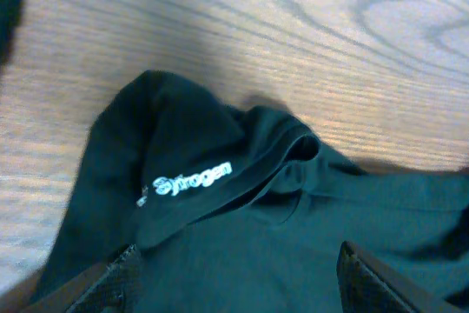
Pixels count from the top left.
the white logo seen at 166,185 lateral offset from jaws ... 4 centimetres left.
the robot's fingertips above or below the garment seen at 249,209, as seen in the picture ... Below.
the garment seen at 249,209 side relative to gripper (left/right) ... Right.
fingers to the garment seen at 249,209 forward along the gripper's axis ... 9 centimetres.
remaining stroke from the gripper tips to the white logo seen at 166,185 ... 6 centimetres.
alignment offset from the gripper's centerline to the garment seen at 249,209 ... 1 centimetre right / 5 centimetres down.
